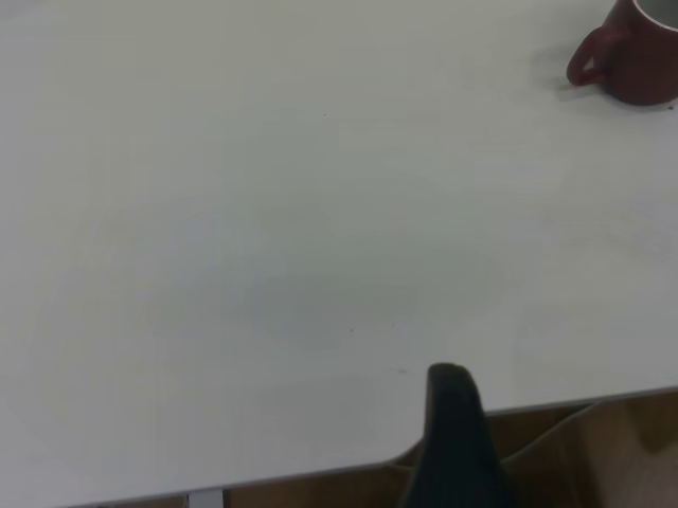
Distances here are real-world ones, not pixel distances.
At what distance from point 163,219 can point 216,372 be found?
139mm

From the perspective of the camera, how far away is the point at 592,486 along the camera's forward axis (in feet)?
3.95

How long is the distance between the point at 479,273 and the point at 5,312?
365mm

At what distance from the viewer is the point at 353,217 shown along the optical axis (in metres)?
0.53

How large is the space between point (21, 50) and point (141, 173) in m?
0.19

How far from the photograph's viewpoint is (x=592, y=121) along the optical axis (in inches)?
22.58

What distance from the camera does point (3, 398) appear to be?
0.47 m

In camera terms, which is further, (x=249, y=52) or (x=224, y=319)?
(x=249, y=52)

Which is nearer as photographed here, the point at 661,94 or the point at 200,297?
the point at 200,297

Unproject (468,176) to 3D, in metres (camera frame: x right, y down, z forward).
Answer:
(0.104, -0.073, 0.550)

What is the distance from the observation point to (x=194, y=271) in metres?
0.51

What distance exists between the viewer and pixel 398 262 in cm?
51.5

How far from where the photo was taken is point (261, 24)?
623 millimetres

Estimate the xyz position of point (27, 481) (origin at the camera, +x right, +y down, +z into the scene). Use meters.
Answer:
(-0.218, 0.150, 0.447)

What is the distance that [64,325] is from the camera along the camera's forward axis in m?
0.49

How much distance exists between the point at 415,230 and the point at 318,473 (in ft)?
0.67

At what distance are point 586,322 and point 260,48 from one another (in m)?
0.38

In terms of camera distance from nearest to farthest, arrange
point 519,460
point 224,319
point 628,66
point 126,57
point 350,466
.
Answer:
point 350,466 → point 224,319 → point 628,66 → point 126,57 → point 519,460

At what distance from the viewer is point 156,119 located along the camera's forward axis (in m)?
0.58

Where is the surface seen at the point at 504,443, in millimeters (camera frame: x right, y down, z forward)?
(299, 345, 1231)

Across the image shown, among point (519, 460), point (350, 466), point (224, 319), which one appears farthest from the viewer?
point (519, 460)

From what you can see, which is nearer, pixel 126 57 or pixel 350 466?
pixel 350 466

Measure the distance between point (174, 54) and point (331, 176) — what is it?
0.649 feet
